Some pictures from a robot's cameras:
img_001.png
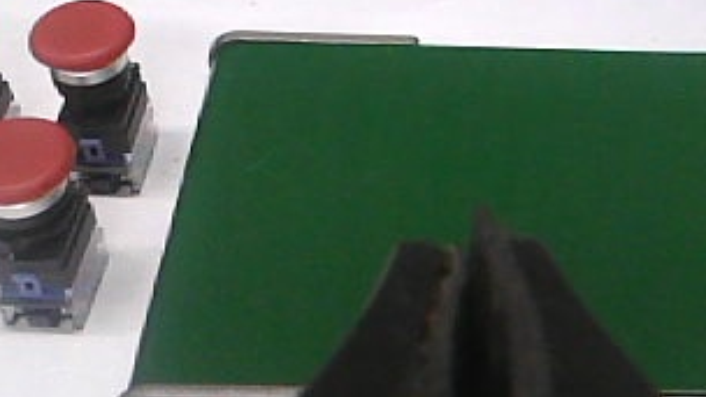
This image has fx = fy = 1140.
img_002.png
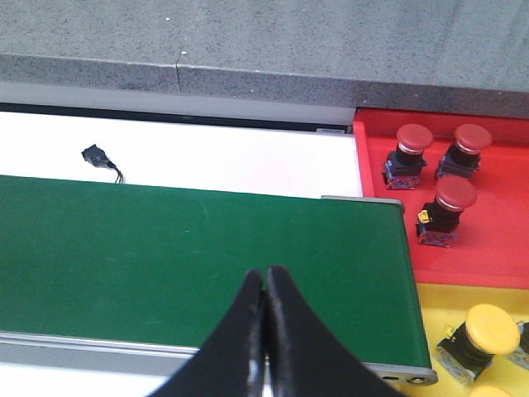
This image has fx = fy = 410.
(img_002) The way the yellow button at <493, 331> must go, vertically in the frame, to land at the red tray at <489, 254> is up.
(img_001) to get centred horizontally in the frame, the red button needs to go right.
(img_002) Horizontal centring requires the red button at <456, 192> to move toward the left.
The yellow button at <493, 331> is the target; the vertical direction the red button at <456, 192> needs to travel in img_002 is down.
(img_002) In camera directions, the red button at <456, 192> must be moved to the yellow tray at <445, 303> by 1.2 cm to the left, 10.5 cm down and 0.2 cm back.
